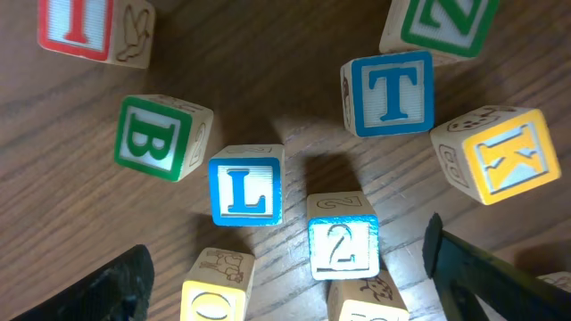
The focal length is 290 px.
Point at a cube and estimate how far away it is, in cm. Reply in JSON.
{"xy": [492, 144], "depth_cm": 11.0}
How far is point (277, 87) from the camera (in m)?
0.14
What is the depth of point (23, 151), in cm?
15.2
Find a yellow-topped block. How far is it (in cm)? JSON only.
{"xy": [217, 285], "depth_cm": 13.1}
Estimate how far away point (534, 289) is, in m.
0.06
